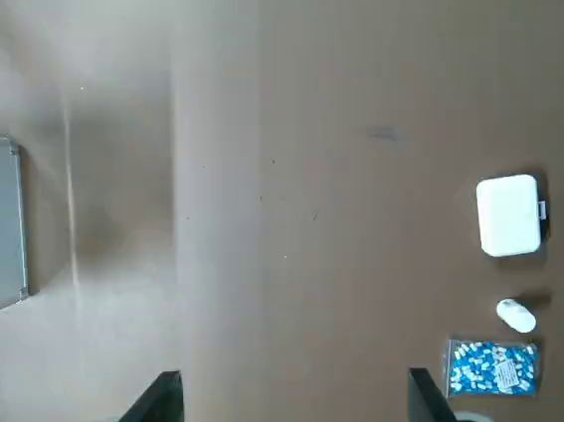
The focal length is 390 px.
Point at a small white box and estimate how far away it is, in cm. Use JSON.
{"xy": [509, 215], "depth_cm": 51.7}
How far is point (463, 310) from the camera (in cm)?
57.5
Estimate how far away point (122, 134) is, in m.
0.562
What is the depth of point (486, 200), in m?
0.523
